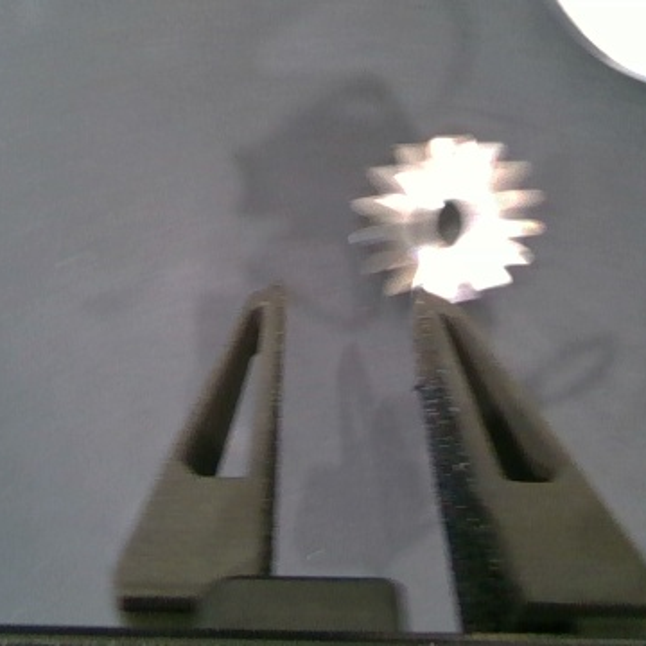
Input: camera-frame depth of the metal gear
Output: About 0.176 m
